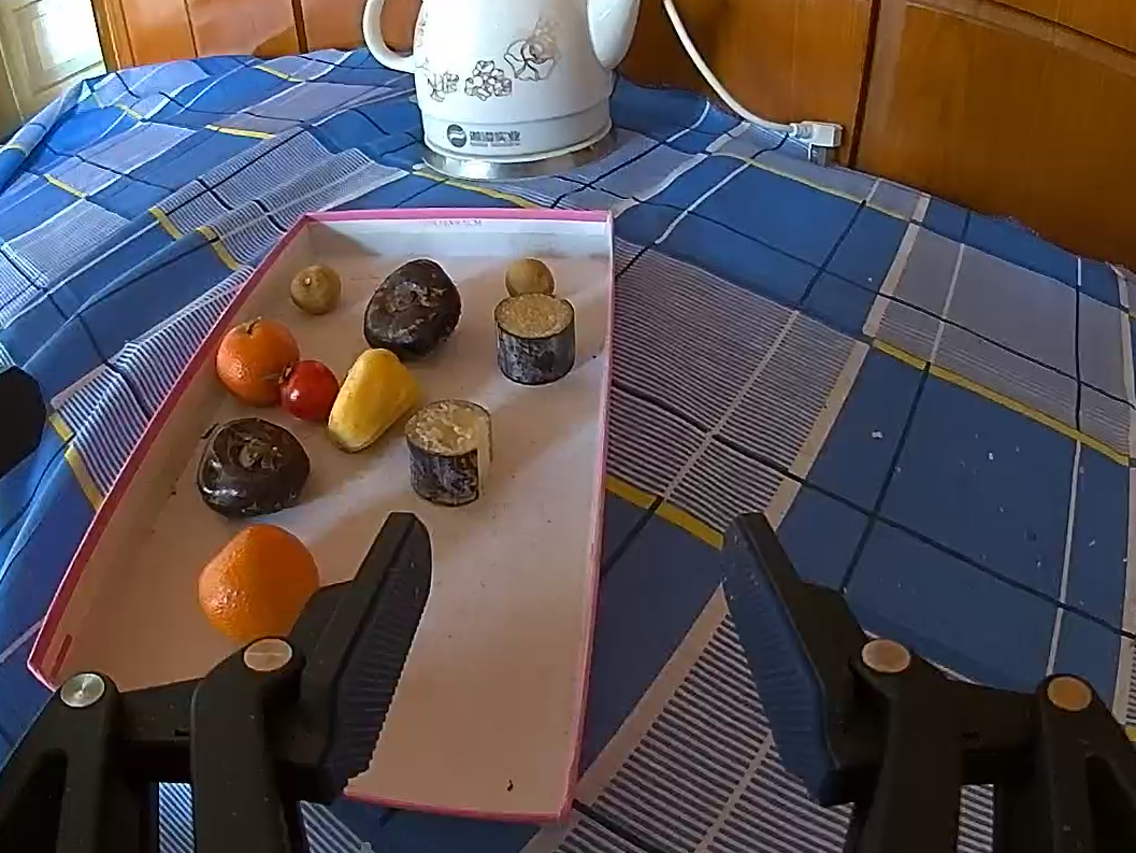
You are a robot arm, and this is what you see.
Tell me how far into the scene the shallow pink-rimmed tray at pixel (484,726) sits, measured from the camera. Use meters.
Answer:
0.177
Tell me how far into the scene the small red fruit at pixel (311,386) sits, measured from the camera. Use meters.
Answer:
0.266
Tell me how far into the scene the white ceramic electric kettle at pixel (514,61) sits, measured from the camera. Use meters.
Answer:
0.409
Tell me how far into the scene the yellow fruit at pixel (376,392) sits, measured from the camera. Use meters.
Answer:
0.255
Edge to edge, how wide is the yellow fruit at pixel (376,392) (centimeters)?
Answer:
2.7
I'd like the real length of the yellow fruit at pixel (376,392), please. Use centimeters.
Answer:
4.1
